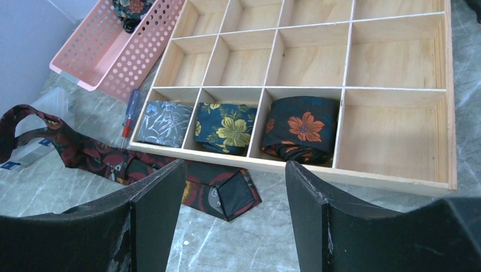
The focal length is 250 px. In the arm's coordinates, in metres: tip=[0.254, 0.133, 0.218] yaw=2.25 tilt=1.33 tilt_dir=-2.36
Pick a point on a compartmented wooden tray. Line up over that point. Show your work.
Compartmented wooden tray: pixel (359, 52)
Where the gripper would land: (301, 210)
Error right in the image ≈ 0.112 m
Error up in the image ≈ 0.226 m
Image right, in the arm's axes = (cos(yaw), sin(yaw)) = (cos(2.25), sin(2.25)) = (-0.628, 0.778)
Image up, in the arm's axes = (-sin(yaw), cos(yaw)) = (-0.778, -0.628)
Move = error right * image right + error up * image up = 0.112 * (-0.628, 0.778) + 0.226 * (-0.778, -0.628) = (-0.246, -0.055) m
Goal = tip + move = (0.254, 0.133) + (-0.246, -0.055) = (0.008, 0.078) m
Distance to move = sqrt((-0.246)^2 + (-0.055)^2) = 0.252 m
Lined up before moving (within 0.02 m)? 0.252 >= 0.02, so no
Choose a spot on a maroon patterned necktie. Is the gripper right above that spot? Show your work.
Maroon patterned necktie: pixel (221, 194)
Where the gripper would land: (301, 210)
Error right in the image ≈ -0.115 m
Error up in the image ≈ 0.029 m
Image right, in the arm's axes = (cos(yaw), sin(yaw)) = (cos(2.25), sin(2.25)) = (-0.628, 0.778)
Image up, in the arm's axes = (-sin(yaw), cos(yaw)) = (-0.778, -0.628)
Move = error right * image right + error up * image up = -0.115 * (-0.628, 0.778) + 0.029 * (-0.778, -0.628) = (0.050, -0.108) m
Goal = tip + move = (0.254, 0.133) + (0.050, -0.108) = (0.304, 0.025) m
Distance to move = sqrt(0.050^2 + (-0.108)^2) = 0.119 m
Lined up (within 0.02 m)? 0.119 >= 0.02, so no
